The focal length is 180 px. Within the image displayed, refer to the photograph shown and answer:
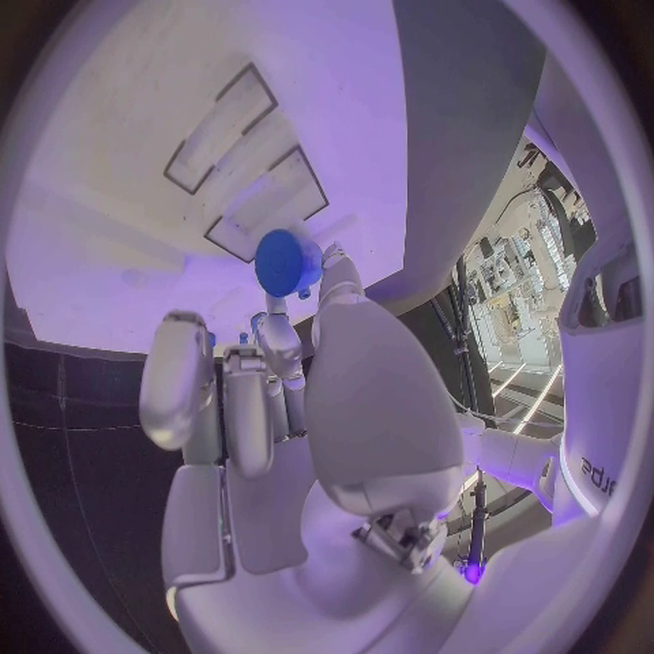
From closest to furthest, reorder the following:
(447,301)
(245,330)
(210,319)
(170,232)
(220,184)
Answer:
(220,184) < (170,232) < (210,319) < (245,330) < (447,301)

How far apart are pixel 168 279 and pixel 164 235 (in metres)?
0.046

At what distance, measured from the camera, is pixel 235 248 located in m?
0.105

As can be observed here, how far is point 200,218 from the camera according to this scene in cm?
9.6

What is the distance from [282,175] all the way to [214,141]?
0.114 ft

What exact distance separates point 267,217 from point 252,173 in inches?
0.98

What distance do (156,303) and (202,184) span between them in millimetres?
132

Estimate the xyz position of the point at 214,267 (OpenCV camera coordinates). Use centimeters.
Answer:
(-9.0, -4.0, 13.9)

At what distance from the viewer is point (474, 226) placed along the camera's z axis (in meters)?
0.213

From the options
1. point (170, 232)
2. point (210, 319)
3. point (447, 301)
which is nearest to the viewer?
point (170, 232)

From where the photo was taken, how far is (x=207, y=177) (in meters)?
0.067

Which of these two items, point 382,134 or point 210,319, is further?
point 210,319

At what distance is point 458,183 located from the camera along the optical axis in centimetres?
13.0

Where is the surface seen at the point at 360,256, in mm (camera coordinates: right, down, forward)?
(46, -63, 200)

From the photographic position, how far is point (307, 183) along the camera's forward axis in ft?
0.276

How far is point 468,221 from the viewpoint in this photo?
0.195 meters

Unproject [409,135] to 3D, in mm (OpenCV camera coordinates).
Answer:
(58, -100, 86)

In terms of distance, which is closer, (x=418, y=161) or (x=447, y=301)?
(x=418, y=161)

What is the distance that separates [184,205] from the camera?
0.083m

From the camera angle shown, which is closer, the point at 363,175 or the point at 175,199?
the point at 175,199

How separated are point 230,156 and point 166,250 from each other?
82mm

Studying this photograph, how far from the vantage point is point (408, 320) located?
26.58 inches
